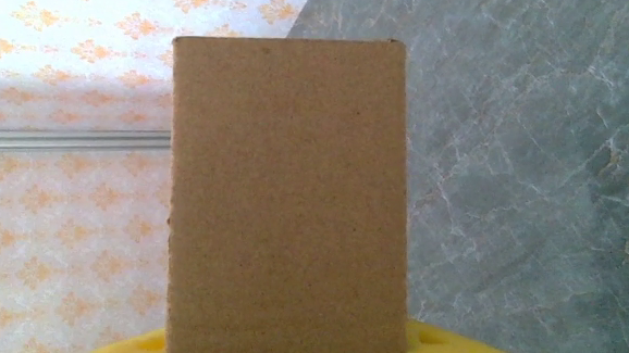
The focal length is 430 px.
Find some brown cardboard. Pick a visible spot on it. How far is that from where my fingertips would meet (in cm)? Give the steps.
Where the fingertips would meet: at (292, 339), depth ≈ 9.3 cm
Brown cardboard: at (290, 249), depth ≈ 7.4 cm
Ahead = object depth - fingertip depth = 7.4 - 9.3 = -1.9 cm
Right of the fingertips ≈ 0.0 cm
Down from the fingertips ≈ -2.3 cm
Straight-line distance = sqrt(ahead^2 + right^2 + down^2) = sqrt((-1.9)^2 + 0.0^2 + (-2.3)^2) = 3.0 cm
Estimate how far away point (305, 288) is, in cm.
7.4
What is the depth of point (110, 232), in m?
0.85
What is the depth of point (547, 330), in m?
0.28
